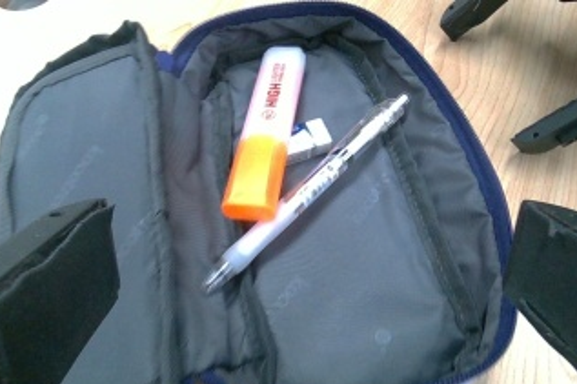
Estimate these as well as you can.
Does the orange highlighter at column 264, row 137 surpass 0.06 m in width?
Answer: no
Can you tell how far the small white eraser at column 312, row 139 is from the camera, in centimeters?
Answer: 21 cm
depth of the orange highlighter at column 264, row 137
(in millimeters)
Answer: 193 mm
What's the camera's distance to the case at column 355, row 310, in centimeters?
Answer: 18 cm
